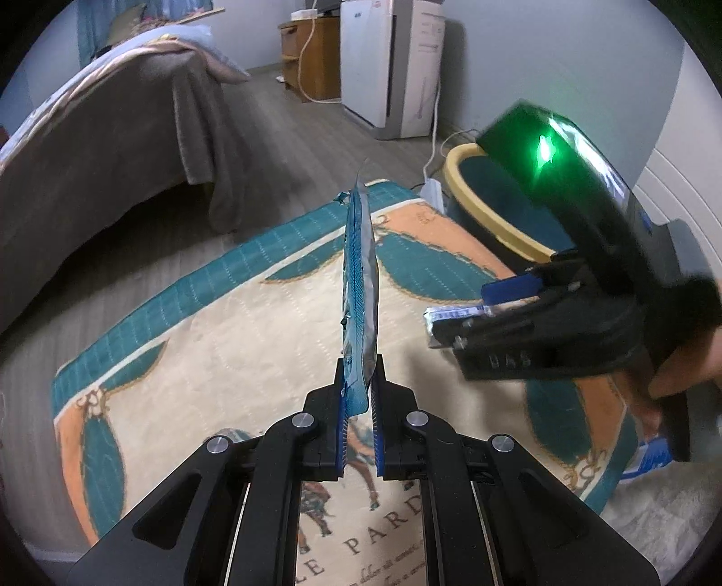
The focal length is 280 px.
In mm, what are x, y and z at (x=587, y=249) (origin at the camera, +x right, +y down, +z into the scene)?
(78, -16, 71)

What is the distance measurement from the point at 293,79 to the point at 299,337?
161.4cm

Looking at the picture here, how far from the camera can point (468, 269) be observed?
246 millimetres

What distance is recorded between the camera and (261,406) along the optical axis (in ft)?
0.599

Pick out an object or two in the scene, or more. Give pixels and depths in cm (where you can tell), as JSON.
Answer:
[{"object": "box", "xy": [456, 312]}, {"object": "brown cover", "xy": [90, 149]}, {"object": "bin", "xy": [492, 212], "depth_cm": 24.5}, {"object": "white appliance", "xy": [388, 63], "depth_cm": 65.3}]

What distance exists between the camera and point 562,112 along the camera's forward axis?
463mm

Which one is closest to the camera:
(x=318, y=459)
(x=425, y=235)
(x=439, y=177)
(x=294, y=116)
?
(x=318, y=459)

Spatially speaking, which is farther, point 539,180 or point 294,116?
point 294,116

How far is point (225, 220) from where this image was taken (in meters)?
0.595

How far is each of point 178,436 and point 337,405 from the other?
0.565ft

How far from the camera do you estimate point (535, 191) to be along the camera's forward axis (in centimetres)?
8.0

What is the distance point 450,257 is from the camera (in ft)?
0.835

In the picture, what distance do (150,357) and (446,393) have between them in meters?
0.248

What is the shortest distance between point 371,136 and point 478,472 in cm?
107.5

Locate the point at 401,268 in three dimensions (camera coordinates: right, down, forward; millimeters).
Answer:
(35, -26, 246)

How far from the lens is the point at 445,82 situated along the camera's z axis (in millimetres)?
780

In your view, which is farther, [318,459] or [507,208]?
[507,208]

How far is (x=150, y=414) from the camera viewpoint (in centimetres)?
16.5
